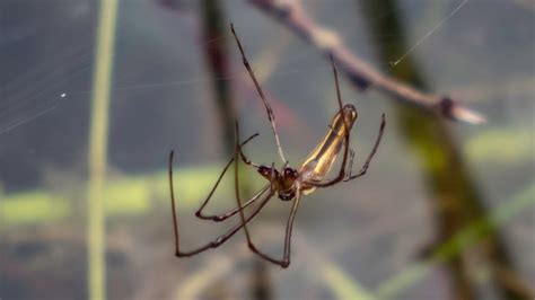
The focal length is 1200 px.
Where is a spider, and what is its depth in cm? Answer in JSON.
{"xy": [283, 175], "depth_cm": 10.5}
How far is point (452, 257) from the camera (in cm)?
13.2
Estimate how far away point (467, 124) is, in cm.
13.6
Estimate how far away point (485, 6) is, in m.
0.136
